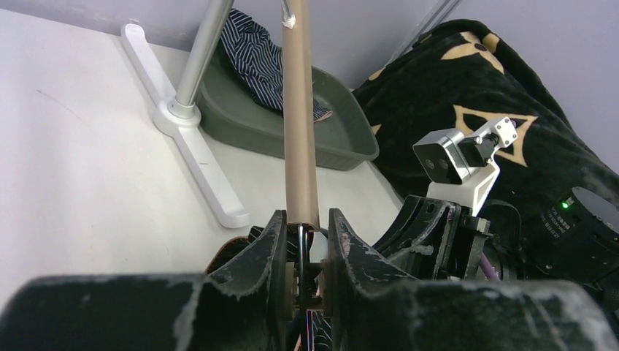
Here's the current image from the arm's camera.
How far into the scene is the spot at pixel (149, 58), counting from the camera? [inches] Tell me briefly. The spot at pixel (149, 58) sits about 18.3in away.
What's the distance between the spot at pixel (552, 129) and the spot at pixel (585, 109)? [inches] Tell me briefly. Approximately 6.2in.
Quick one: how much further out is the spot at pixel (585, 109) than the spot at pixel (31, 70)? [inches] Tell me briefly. It's 9.1in deeper.
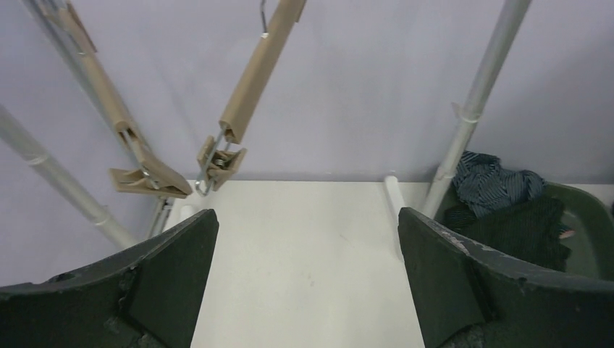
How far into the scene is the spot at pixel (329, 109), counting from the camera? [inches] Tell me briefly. The spot at pixel (329, 109) sits about 24.0in away.
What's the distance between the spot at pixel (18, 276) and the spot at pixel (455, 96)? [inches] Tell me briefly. Approximately 29.5in.
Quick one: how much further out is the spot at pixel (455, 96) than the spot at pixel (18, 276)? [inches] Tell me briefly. It's 5.9in deeper.
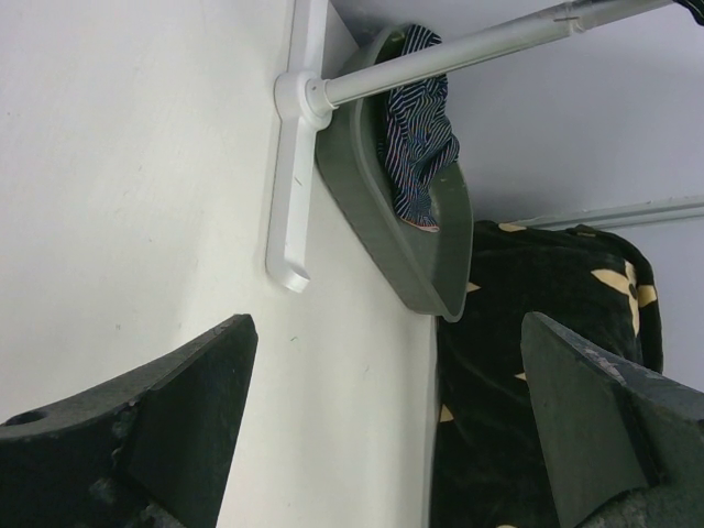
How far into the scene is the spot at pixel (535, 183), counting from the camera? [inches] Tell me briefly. The spot at pixel (535, 183) sits about 32.9in away.
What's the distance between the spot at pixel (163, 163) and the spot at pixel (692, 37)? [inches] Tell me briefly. Approximately 24.1in.
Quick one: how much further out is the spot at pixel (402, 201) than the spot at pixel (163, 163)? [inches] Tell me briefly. It's 11.8in deeper.
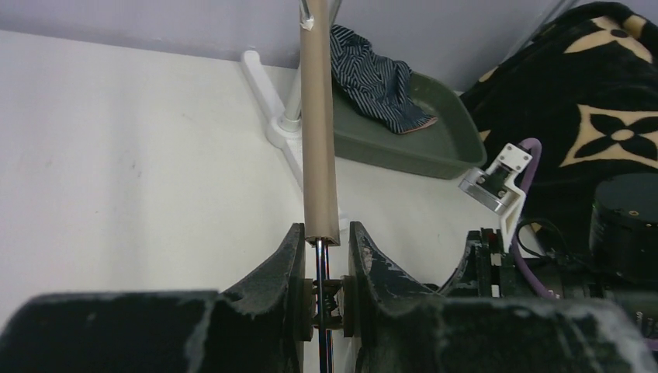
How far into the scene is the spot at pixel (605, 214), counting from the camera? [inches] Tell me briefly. The spot at pixel (605, 214) sits about 8.4in away.
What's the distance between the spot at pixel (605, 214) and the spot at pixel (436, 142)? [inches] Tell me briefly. Approximately 18.9in.
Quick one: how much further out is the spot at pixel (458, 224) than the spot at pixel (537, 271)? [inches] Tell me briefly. It's 11.7in deeper.
